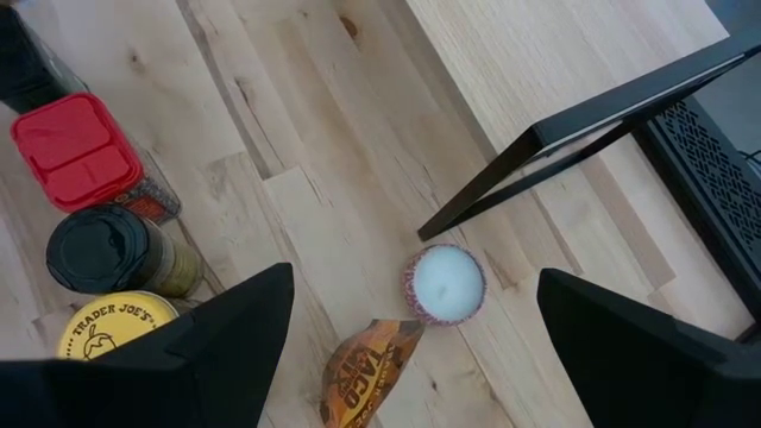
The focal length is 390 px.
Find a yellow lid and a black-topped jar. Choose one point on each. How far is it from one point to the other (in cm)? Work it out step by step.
Yellow lid: pixel (123, 315), depth: about 17.5 cm
Black-topped jar: pixel (114, 255), depth: about 18.3 cm
Gap across the image: about 2.9 cm
Depth gap = 18.3 - 17.5 = 0.8 cm
Straight-line distance = sqrt(gap across the image^2 + depth gap^2) = sqrt(2.9^2 + 0.8^2) = 3.0 cm
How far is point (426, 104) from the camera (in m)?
0.362
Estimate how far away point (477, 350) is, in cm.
31.1
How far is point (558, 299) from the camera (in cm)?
9.7
